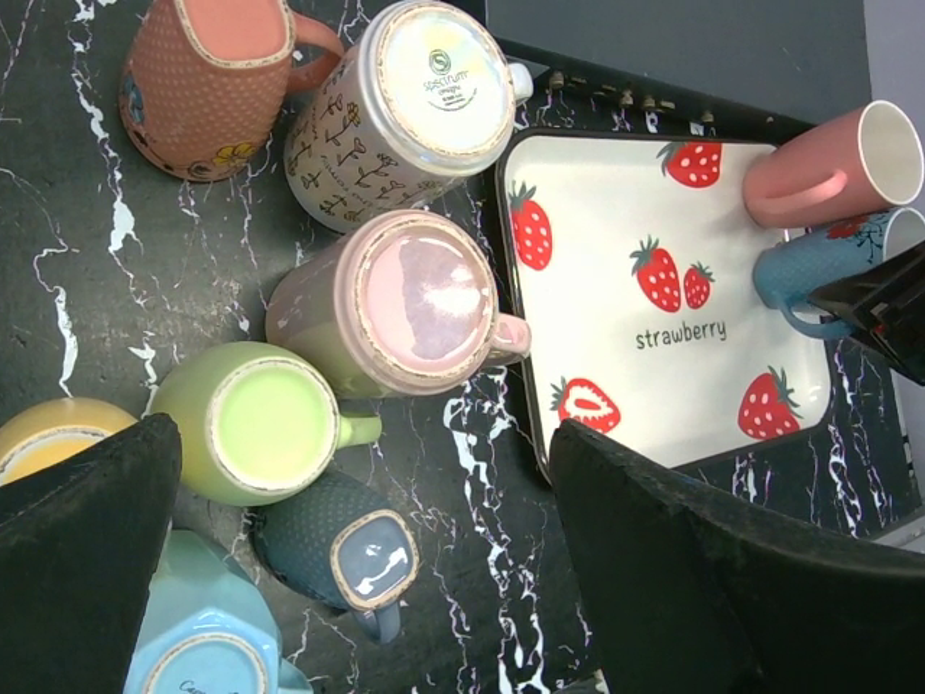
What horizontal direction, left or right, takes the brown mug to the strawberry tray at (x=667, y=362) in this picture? Right.
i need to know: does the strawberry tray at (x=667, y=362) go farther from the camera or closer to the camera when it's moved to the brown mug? Closer.
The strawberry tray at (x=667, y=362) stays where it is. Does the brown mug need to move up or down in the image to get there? Down.
